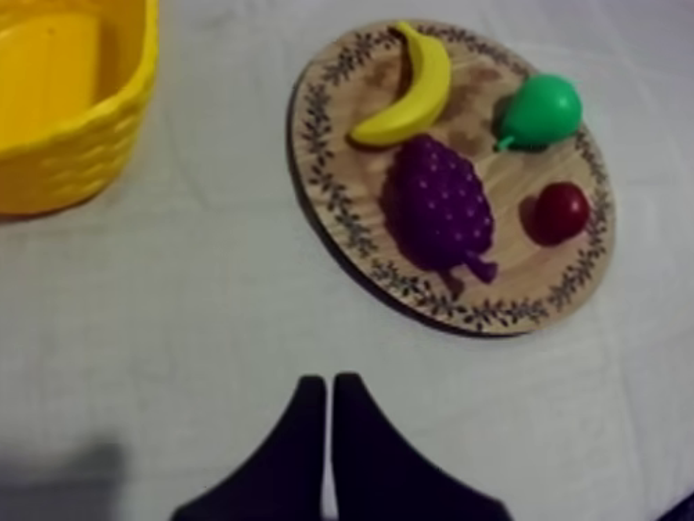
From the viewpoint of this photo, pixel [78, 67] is 0.387 metres away.
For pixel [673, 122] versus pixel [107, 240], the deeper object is pixel [673, 122].
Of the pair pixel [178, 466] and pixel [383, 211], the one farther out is pixel [383, 211].
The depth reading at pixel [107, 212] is 0.359 metres.
